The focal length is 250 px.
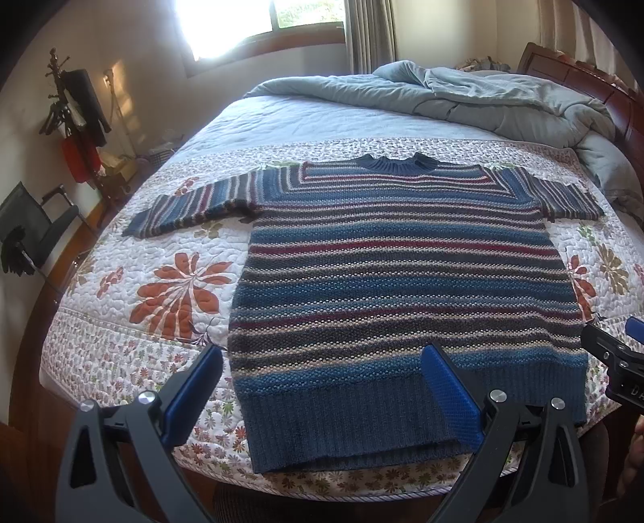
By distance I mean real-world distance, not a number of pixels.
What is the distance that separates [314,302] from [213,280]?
0.499ft

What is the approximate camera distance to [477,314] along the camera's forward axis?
0.251 meters

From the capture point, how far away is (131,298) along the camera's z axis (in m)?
0.317

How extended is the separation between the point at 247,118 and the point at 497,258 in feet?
3.718

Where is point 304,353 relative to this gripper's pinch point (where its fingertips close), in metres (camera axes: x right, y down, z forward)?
(-0.018, 0.050, 0.120)

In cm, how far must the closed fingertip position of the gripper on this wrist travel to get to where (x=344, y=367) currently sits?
12.9

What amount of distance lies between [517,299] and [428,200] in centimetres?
22.5

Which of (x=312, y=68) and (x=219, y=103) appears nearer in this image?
(x=312, y=68)

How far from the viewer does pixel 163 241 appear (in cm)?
40.8

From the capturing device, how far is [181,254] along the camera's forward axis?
0.371 m

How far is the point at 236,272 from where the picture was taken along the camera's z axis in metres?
0.336

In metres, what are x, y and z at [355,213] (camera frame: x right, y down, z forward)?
(0.053, -0.096, 0.383)

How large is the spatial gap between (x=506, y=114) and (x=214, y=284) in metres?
1.013

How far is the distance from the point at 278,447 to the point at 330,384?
83 millimetres

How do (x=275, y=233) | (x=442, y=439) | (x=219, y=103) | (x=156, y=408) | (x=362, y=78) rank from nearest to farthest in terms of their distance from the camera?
(x=156, y=408)
(x=442, y=439)
(x=275, y=233)
(x=362, y=78)
(x=219, y=103)

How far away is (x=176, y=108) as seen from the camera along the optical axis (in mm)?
1669

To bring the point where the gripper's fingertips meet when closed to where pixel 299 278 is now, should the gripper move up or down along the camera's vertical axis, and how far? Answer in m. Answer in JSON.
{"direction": "up", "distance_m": 0.028}

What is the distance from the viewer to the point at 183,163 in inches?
27.30

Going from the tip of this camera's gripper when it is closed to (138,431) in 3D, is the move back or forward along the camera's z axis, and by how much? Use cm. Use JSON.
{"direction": "back", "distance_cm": 8.3}

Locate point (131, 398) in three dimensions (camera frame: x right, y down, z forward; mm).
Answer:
(-250, 164, 219)

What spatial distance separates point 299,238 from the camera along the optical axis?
358 mm

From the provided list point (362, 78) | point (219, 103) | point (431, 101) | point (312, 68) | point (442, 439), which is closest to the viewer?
point (442, 439)

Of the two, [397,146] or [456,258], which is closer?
[456,258]

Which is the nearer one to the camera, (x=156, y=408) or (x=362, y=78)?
(x=156, y=408)

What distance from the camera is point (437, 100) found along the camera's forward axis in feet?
2.329

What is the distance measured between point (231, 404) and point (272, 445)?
6.5 centimetres

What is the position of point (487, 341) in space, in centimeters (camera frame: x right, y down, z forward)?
(18.9, 7.8, 22.8)
